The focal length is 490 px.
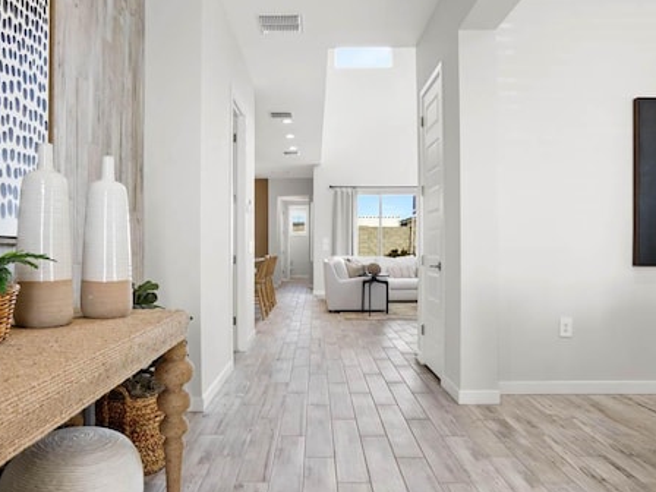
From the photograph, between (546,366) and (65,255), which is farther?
(546,366)

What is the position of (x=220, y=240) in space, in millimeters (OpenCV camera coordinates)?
(-750, -35, 3352)

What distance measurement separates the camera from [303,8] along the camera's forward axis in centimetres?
355

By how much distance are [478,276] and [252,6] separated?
2444 mm

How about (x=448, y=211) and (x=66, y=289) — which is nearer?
(x=66, y=289)

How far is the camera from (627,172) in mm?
3331

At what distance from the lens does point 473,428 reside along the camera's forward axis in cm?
260

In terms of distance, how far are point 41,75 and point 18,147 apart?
12.7 inches

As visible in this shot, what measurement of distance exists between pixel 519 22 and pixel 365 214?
7.87m

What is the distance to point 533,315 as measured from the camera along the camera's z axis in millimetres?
3317

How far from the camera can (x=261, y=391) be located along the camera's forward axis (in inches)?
125

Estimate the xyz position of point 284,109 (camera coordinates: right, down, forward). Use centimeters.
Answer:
(-56, -173, 618)

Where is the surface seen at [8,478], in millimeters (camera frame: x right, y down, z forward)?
(-868, 629, 1282)

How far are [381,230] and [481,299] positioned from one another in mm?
8238

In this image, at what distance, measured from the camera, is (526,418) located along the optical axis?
2.80m

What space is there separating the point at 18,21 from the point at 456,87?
2.43 m

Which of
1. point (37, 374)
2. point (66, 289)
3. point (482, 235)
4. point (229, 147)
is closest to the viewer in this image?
point (37, 374)

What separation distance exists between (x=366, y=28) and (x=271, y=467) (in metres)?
3.31

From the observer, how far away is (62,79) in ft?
6.05

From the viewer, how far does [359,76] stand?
8763 mm

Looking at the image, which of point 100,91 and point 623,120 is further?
point 623,120

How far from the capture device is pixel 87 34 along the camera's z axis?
6.79 feet

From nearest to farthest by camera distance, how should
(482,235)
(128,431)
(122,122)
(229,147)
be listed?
(128,431) → (122,122) → (482,235) → (229,147)
